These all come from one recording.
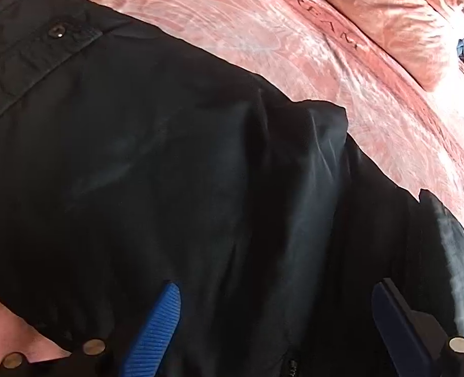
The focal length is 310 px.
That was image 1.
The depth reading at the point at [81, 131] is 15.2 cm.
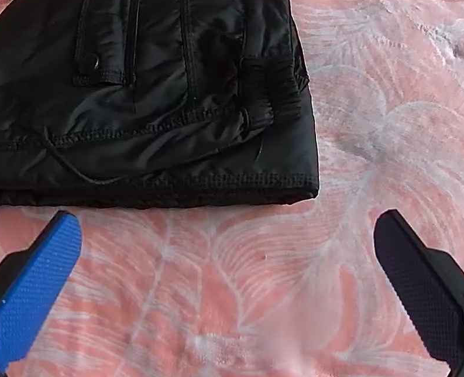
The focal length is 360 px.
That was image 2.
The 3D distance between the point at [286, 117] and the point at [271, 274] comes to 10.9 cm.
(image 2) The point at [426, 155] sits 27.9 cm from the camera.
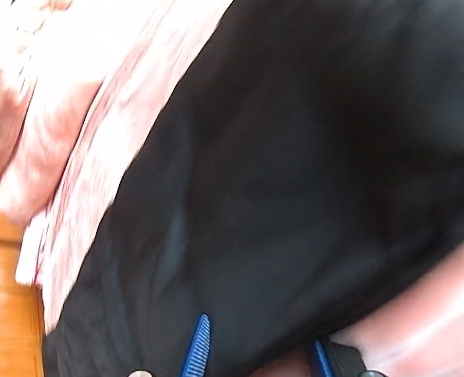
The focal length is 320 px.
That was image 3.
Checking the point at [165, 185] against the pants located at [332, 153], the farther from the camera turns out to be the point at [165, 185].
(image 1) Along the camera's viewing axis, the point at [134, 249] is 14.1 cm out.
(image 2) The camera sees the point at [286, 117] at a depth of 22.5 cm.
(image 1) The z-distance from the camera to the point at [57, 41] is 16.4 cm.
